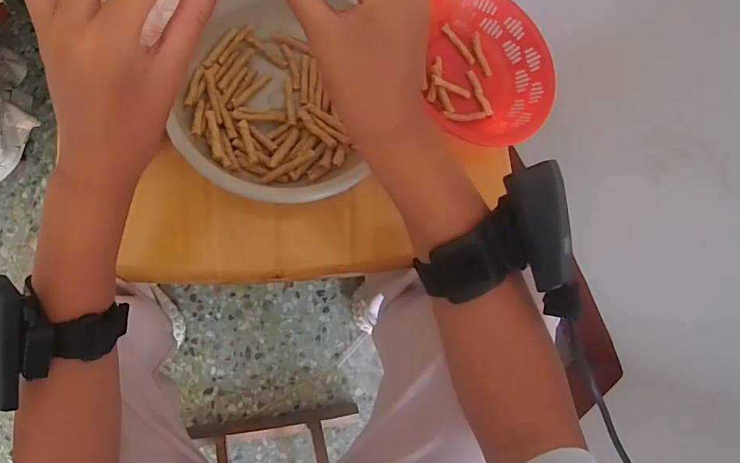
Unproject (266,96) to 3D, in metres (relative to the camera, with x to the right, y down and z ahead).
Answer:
(-0.089, -0.120, 0.414)

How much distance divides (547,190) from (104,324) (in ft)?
0.859

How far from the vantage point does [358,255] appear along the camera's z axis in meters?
0.429

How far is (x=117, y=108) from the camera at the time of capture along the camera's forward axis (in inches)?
7.72

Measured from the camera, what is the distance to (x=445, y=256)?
0.911 ft

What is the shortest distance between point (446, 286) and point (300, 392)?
620 millimetres

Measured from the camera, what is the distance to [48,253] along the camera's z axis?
218 millimetres

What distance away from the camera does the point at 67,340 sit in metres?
0.213

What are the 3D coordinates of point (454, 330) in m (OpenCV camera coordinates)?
(0.053, 0.059, 0.291)

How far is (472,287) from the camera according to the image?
0.913ft

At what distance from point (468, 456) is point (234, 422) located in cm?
58.7

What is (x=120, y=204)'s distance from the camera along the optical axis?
0.232 m

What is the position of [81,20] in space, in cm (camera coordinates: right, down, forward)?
(-11.9, -9.2, 16.8)

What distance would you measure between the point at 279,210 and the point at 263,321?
466 mm

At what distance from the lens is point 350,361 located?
33.49 inches

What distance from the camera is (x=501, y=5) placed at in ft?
1.453
